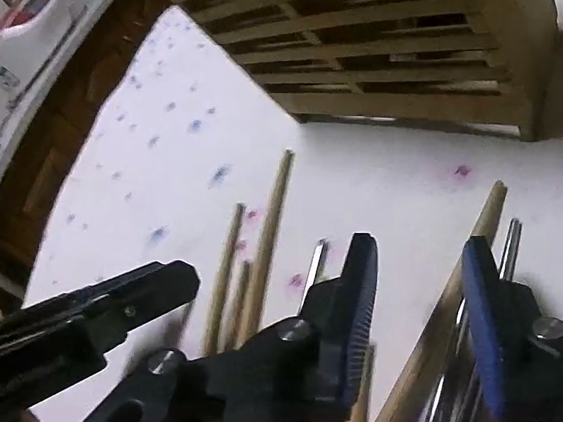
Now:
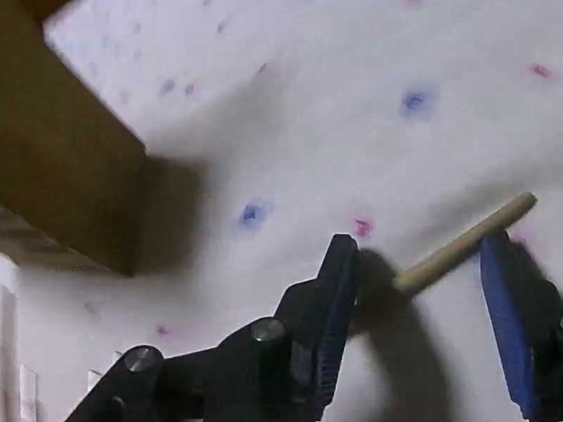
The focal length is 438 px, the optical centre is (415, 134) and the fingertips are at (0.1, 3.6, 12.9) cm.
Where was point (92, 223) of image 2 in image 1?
[530, 66]
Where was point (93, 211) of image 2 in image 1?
[532, 54]
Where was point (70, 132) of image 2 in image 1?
out of view
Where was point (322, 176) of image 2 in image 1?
out of view
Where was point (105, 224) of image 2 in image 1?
[535, 75]
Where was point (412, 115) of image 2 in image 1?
out of view
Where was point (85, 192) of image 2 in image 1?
[525, 33]
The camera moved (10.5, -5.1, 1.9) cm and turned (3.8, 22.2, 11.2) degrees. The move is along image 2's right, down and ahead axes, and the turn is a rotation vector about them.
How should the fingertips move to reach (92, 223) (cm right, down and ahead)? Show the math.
In image 1: (530, 66)
Lens distortion: too large to triangulate
Depth by eye: about 14.2 cm
Right of the camera: about -13.4 cm
Down from the camera: about 3.7 cm
Offset = (right, down, depth) - fingertips = (-13.4, 3.7, 14.2) - (0.1, 3.6, 12.9) = (-13.5, 0.1, 1.3) cm
Between the fingers? no
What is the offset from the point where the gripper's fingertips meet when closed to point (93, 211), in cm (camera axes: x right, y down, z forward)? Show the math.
In image 1: (532, 54)
Lens distortion: too large to triangulate
Depth by eye: about 14.3 cm
Right of the camera: about -13.4 cm
Down from the camera: about 3.2 cm
Offset = (right, down, depth) - fingertips = (-13.4, 3.2, 14.3) - (0.1, 3.6, 12.9) = (-13.5, -0.4, 1.4) cm
Between the fingers? no
